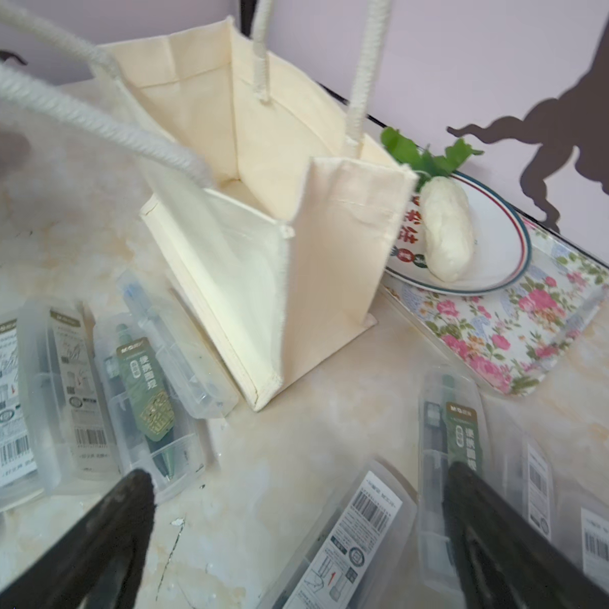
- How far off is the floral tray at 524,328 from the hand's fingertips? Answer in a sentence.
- The floral tray at 524,328 sits 301 millimetres from the gripper's fingertips.
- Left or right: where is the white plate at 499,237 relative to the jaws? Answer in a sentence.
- Aligning the TCP with the white plate at 499,237 requires a shift to the right.
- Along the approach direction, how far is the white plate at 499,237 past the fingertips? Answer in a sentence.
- The fingertips would draw even with the white plate at 499,237 after a forward move of 285 millimetres.
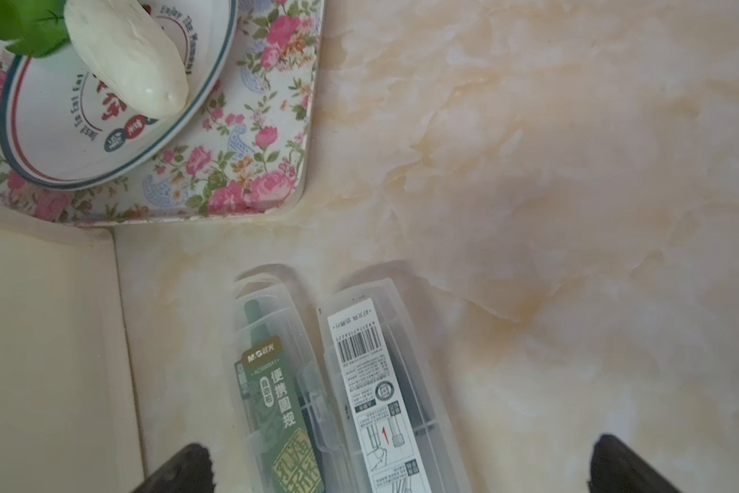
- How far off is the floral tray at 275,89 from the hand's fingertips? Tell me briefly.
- The floral tray sits 238 millimetres from the gripper's fingertips.
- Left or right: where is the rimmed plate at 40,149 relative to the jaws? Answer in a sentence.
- Aligning the TCP with the rimmed plate requires a shift to the left.
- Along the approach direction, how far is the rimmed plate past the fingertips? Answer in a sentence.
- The fingertips would draw even with the rimmed plate after a forward move of 214 millimetres.
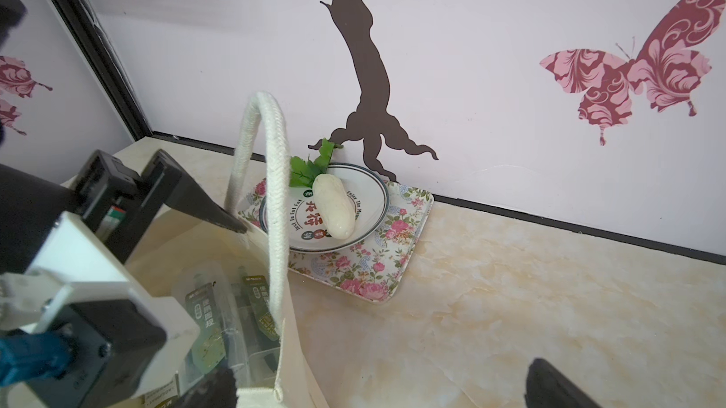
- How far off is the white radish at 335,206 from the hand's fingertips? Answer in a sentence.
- The white radish at 335,206 sits 342 millimetres from the gripper's fingertips.
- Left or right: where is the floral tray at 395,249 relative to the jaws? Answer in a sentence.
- Aligning the TCP with the floral tray at 395,249 requires a shift to the right.
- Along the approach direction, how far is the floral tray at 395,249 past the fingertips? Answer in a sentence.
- The fingertips would draw even with the floral tray at 395,249 after a forward move of 297 millimetres.
